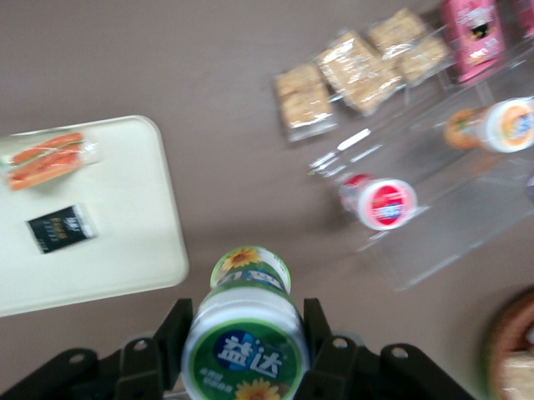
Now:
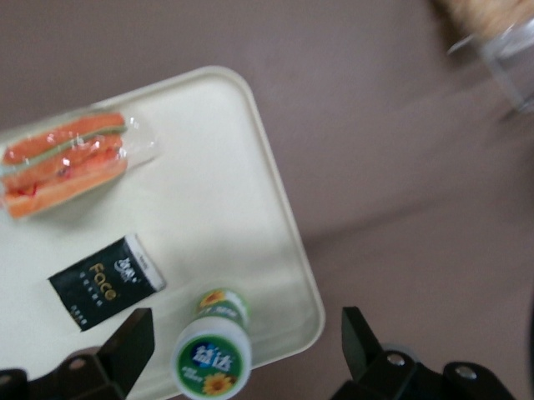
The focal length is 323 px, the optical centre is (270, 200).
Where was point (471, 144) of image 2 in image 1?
[290, 182]
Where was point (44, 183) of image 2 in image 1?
[30, 173]
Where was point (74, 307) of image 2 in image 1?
[41, 239]
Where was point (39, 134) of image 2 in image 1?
[30, 148]
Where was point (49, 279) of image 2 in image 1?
[28, 221]
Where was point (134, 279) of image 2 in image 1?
[76, 229]
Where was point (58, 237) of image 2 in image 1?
[36, 198]
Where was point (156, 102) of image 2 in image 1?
[103, 129]
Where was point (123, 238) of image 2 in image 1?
[72, 206]
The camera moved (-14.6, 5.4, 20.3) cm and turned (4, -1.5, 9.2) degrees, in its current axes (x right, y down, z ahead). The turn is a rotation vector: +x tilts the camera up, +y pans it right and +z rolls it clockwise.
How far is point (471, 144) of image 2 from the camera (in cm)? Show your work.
Same point in image 1: (290, 182)
Lens distortion: small
With the camera's turn undone = (290, 182) rotated by (-4, 1.5, -9.2) degrees = (297, 201)
Disparity in x = 297 − 471 = -174 px
Pixels from centre = 297 − 270 = 27 px
Depth = (focal length × move right − pixels from centre × move ahead) ÷ disparity = (323 × (-14.6) − 27 × 20.3) ÷ (-174) = (-4715.8 − 548.1) ÷ (-174) = -5263.9 ÷ (-174) = 30.3 cm
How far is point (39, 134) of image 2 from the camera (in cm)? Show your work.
Same point in image 1: (30, 148)
Lens distortion: small
With the camera's turn undone = (30, 148) rotated by (-4, 1.5, -9.2) degrees = (41, 209)
Disparity in y = 209 − 134 = 75 px
Pixels from centre = 209 − 200 = 9 px
Depth = (focal length × move down − pixels from centre × move ahead) ÷ disparity = (323 × 5.4 − 9 × 20.3) ÷ 75 = (1744.2 − 182.7) ÷ 75 = 1561.5 ÷ 75 = 20.8 cm
